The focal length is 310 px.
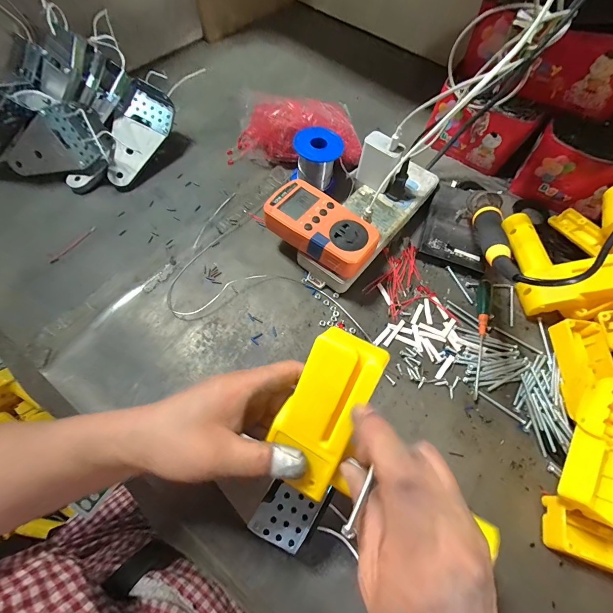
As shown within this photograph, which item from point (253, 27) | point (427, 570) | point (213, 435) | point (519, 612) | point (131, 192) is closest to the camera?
point (427, 570)

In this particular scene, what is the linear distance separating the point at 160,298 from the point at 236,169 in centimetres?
23.2

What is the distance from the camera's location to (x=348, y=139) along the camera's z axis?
1.478 ft

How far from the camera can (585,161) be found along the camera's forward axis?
40.5cm

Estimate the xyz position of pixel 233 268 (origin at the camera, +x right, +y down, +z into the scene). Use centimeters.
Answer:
(-9.0, -4.7, 38.8)

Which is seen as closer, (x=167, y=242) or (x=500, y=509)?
(x=500, y=509)

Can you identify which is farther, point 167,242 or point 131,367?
point 167,242

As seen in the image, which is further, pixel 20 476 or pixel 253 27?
pixel 253 27

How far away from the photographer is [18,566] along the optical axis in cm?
21.8

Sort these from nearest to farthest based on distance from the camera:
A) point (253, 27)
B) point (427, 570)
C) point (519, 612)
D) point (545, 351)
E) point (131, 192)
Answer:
point (427, 570)
point (519, 612)
point (545, 351)
point (131, 192)
point (253, 27)

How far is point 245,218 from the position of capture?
1.394 feet

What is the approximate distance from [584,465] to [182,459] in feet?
1.048

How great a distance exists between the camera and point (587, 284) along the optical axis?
1.137 feet

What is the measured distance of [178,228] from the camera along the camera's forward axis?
41.3 centimetres

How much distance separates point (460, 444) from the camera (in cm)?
31.7

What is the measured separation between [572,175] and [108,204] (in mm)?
625

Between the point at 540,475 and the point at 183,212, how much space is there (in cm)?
50.4

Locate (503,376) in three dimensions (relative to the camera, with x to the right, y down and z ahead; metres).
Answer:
(0.215, 0.076, 0.343)

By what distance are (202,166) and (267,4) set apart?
0.439 m

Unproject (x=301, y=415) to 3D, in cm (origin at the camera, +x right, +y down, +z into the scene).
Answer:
(-0.3, 6.7, 19.4)

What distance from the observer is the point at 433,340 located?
36.2 centimetres

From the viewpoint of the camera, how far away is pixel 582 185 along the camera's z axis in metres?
0.422

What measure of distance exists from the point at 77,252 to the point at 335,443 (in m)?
0.398
